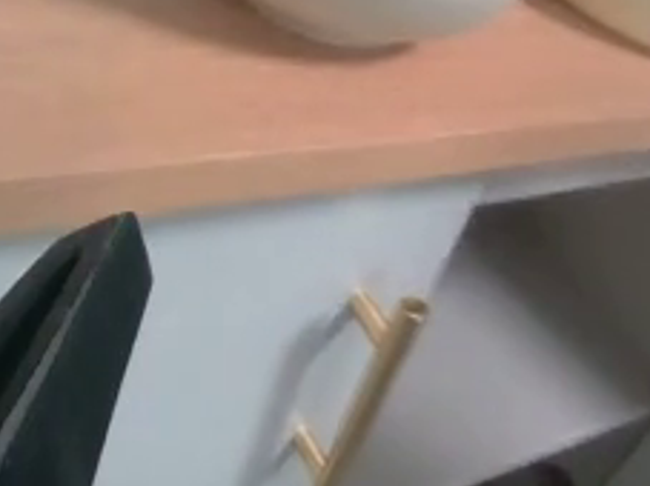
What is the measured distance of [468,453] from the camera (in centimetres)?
67.2

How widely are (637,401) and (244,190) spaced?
0.598 m

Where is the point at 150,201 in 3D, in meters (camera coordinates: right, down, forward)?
(-0.042, -0.010, 0.235)

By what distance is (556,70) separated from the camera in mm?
341

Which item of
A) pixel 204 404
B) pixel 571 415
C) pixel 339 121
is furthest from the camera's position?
pixel 571 415

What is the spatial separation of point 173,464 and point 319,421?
70mm

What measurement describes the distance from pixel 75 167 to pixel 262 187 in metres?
0.053

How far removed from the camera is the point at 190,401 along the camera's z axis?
1.153ft

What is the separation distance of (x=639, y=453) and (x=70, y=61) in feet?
2.169

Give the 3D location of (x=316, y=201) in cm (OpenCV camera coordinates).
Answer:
(-0.2, -1.3, 29.6)

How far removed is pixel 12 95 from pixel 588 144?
0.633 ft

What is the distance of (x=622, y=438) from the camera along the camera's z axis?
2.591ft

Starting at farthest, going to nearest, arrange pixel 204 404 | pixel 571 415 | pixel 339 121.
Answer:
pixel 571 415 → pixel 204 404 → pixel 339 121

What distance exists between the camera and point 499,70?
12.87 inches

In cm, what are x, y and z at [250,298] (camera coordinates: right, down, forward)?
(-2.5, 1.9, 32.0)

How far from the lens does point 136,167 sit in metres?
0.226

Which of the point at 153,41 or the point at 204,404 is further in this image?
the point at 204,404

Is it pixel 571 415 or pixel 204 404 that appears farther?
pixel 571 415

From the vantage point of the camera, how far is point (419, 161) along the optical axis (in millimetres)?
283

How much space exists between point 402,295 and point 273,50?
0.410 feet

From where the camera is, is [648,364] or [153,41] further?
[648,364]

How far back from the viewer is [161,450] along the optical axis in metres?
0.369

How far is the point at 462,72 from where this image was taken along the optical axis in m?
0.316
